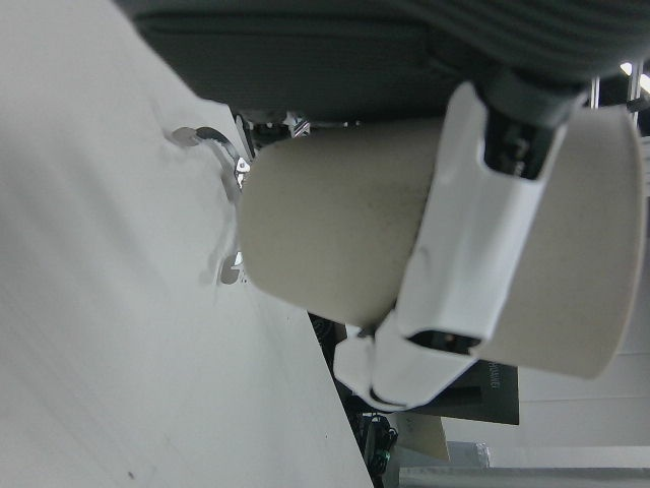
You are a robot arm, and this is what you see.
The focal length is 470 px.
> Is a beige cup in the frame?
yes
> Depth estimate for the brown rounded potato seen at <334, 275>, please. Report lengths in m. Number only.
no brown rounded potato in this image
